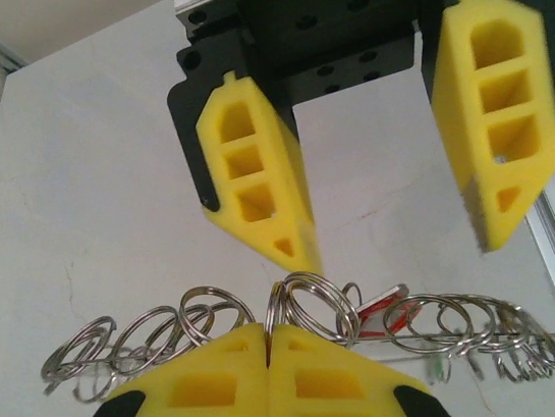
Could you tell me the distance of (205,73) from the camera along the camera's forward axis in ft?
0.372

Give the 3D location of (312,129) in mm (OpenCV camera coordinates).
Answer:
(36, -83, 422)

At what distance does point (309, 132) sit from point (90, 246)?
29.6 centimetres

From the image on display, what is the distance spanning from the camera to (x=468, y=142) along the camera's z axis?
10.2cm

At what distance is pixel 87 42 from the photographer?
649mm

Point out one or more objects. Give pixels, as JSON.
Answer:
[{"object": "keyring", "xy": [284, 305]}]

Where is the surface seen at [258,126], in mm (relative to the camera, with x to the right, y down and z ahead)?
(-5, -23, 110)

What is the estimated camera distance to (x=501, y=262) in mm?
315

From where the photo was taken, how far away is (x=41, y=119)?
0.617 metres

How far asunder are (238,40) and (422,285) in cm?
27.6

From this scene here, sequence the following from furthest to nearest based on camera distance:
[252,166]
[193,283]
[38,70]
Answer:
[38,70]
[193,283]
[252,166]

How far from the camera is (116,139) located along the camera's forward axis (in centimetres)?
53.3

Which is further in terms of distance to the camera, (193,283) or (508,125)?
(193,283)

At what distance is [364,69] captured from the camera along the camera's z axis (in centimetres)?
15.0

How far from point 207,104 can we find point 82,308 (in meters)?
0.419

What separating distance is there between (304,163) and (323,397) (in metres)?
0.347

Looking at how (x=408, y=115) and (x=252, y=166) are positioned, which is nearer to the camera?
(x=252, y=166)

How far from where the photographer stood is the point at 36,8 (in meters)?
0.669
